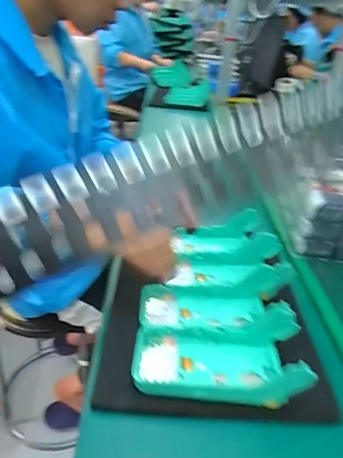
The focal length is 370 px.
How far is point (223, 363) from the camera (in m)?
0.35
